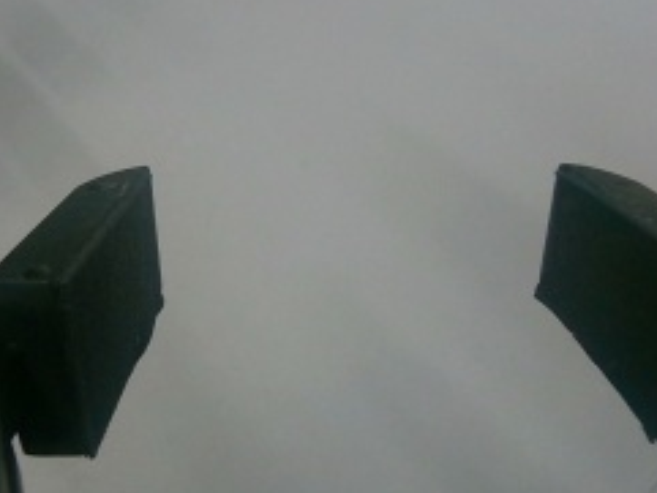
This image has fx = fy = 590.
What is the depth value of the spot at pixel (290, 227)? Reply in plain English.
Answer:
I'd estimate 23.4 centimeters.
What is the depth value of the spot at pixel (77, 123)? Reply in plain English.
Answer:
I'd estimate 29.2 centimeters.
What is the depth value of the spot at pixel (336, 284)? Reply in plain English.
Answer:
I'd estimate 21.9 centimeters.
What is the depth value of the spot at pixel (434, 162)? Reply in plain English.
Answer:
I'd estimate 22.9 centimeters.
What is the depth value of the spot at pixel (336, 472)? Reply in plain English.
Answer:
I'd estimate 19.3 centimeters.
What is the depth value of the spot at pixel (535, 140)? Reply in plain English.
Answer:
I'd estimate 22.2 centimeters.
